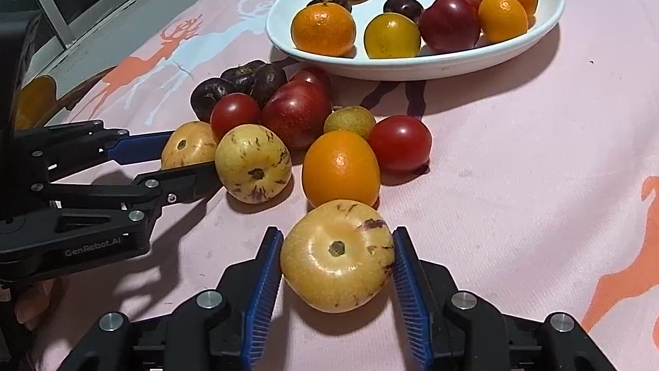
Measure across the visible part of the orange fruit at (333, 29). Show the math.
True size ≈ 4.6 cm
Endpoints: (291, 29), (356, 29)
Apparent size = 356 - 291 = 65 px
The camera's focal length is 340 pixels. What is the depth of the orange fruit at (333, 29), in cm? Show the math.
Depth = focal length × true size / apparent size = 340 × 4.6 / 65 = 24.1 cm
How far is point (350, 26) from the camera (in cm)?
22.8
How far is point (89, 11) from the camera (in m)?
0.99
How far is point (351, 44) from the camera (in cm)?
23.5
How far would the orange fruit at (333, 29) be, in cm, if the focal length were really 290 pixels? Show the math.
Depth = focal length × true size / apparent size = 290 × 4.6 / 65 = 20.5 cm
